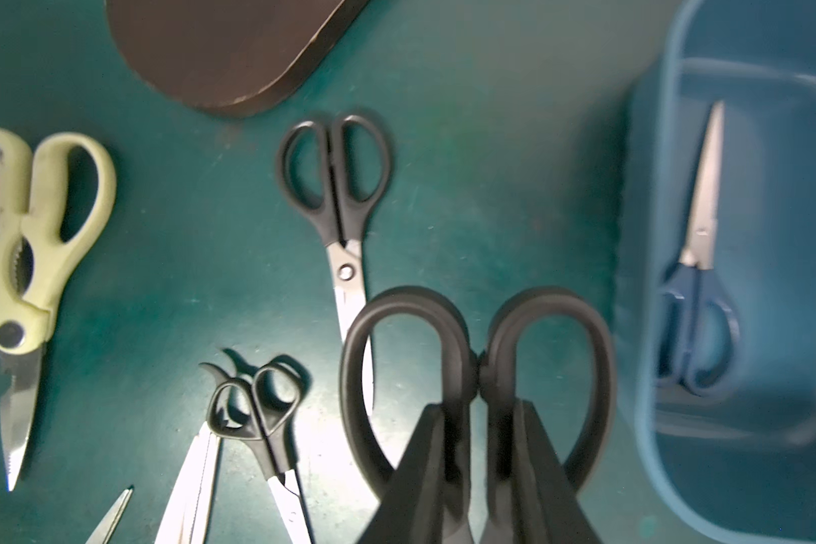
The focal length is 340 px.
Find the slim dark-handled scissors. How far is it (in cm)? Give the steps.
Location: (695, 289)
Edge pixels: (697, 394), (711, 108)
Apparent span = sqrt((711 - 697)^2 + (394 - 108)^2) = 286 px
True span ≈ 16.6 cm
Distance from the camera = focal length * true span / apparent span = 340 * 16.6 / 286 = 19.7 cm
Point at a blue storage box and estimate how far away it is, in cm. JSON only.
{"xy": [803, 457], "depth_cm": 20.3}
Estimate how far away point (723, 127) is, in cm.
21.6
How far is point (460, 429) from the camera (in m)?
0.09
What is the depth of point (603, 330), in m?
0.09
